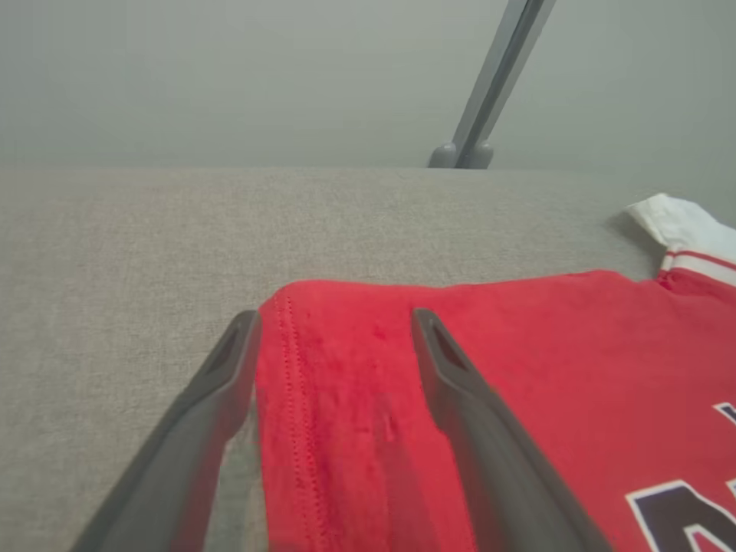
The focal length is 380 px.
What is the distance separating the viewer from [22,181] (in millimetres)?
221

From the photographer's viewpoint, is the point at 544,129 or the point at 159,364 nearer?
the point at 159,364

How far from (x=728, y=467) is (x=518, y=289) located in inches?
4.83

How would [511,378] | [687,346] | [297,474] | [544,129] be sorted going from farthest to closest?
[544,129] → [687,346] → [511,378] → [297,474]

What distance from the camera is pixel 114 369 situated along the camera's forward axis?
0.480 ft

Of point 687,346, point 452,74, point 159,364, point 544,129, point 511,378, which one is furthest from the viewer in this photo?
point 544,129

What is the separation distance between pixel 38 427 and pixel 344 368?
0.118 m

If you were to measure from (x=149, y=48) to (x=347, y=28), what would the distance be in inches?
9.08

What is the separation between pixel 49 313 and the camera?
158 millimetres

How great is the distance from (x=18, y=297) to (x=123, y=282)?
0.046m

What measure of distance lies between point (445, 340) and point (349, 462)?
0.072m

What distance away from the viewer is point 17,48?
0.359 metres

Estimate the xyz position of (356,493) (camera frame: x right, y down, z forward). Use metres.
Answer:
(-0.004, 0.077, 0.127)

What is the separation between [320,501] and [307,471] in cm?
1.1

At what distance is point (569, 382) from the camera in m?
0.183

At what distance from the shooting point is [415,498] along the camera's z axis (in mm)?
129

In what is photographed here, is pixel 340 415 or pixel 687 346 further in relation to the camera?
pixel 687 346

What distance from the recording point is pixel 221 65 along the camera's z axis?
0.442 meters

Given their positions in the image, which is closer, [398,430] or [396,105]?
[398,430]

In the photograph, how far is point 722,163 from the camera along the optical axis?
879 millimetres

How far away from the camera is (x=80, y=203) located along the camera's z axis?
8.47 inches

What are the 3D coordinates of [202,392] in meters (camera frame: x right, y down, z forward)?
(-0.034, 0.024, 0.074)

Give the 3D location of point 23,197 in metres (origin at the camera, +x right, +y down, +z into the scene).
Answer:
(-0.210, -0.049, 0.211)
